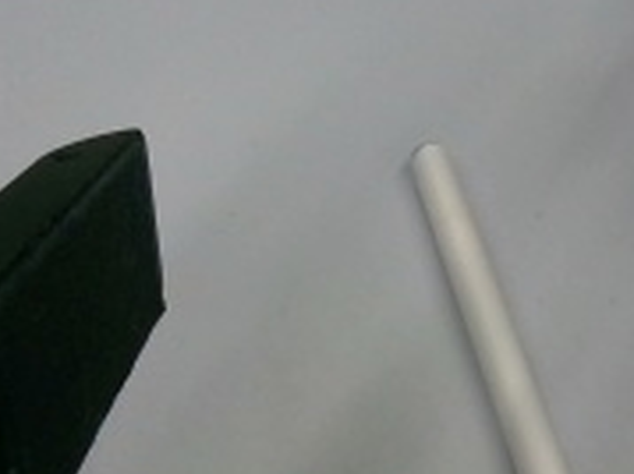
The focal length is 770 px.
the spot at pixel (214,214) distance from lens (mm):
250
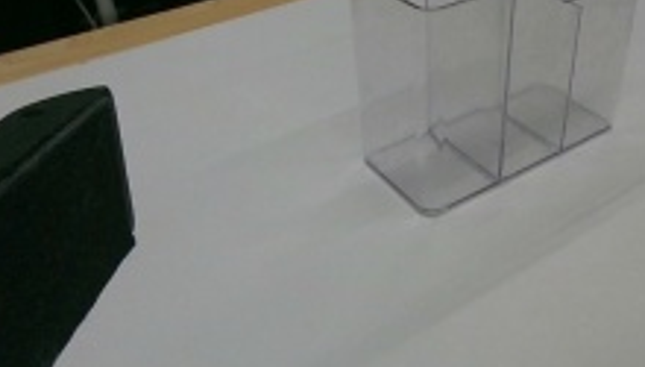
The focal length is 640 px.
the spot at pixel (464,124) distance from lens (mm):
272
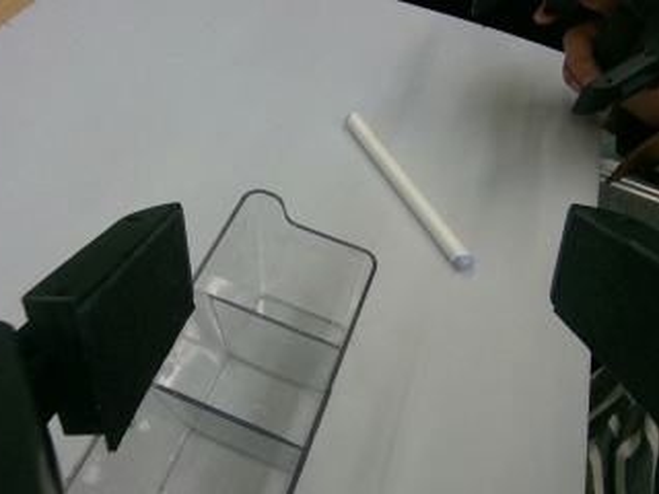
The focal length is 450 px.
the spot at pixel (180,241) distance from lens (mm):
96
